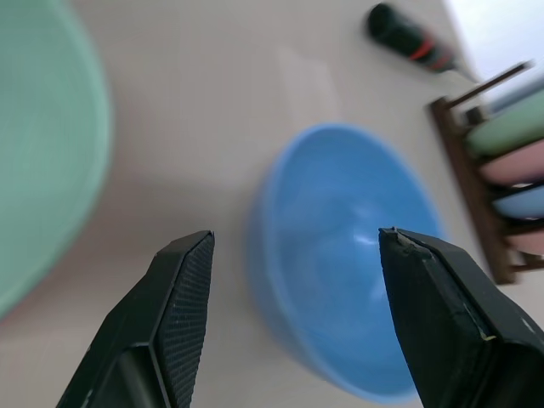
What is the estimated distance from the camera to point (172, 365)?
6.4 cm

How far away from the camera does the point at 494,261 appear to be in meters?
0.365

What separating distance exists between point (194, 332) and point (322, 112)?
0.763 ft

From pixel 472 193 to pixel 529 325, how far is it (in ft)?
1.215

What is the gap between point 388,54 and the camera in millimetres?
391

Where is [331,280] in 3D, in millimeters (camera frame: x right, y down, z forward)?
(39, 47, 207)

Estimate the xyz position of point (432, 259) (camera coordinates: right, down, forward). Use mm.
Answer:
(36, 12, 73)

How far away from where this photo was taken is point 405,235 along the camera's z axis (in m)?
0.090

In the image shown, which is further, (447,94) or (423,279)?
(447,94)

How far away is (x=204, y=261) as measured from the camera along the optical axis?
0.297ft

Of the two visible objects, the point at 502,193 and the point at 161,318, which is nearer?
the point at 161,318

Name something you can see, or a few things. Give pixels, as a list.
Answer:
- blue bowl (349, 263)

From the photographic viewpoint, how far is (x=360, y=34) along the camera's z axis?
1.203 feet

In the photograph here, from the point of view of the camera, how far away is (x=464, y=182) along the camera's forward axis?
0.383 m

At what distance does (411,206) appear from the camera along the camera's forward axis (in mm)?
222

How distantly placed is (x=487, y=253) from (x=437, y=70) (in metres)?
0.229

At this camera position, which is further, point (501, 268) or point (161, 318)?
point (501, 268)
